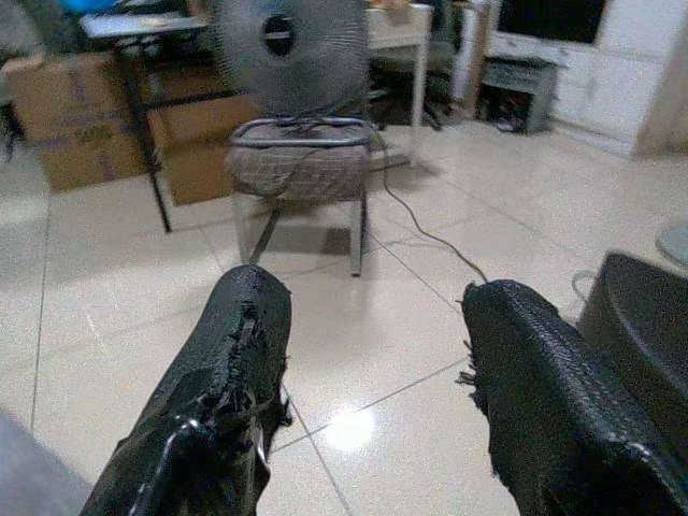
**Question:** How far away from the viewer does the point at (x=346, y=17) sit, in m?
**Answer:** 1.138 m

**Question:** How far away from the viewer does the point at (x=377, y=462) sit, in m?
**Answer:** 0.918 m

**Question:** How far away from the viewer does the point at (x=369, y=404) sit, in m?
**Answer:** 1.025 m

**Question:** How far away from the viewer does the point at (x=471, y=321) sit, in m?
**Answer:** 0.100 m

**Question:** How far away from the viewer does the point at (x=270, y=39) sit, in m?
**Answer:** 1.121 m

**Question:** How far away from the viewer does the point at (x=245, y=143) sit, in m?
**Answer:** 1.239 m

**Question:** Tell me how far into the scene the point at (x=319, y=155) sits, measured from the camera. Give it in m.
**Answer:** 1.182 m

